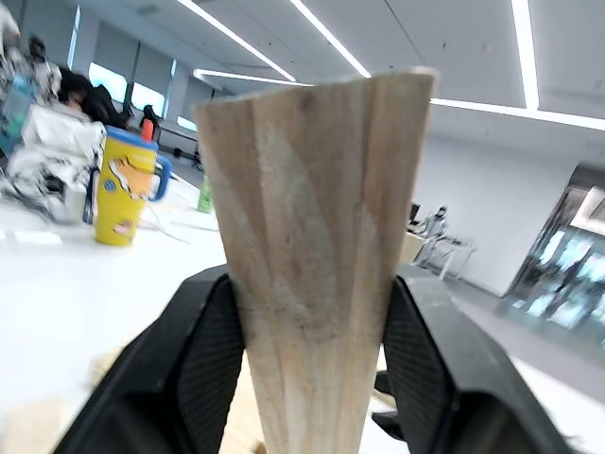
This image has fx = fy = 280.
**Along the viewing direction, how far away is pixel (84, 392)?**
26.5cm.

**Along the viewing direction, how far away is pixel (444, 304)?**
6.6cm.

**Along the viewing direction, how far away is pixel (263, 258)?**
6.8cm.

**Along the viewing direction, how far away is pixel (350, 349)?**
7.9cm.

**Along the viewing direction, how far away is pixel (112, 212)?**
53.8cm.

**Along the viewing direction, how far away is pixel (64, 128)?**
113.6cm.

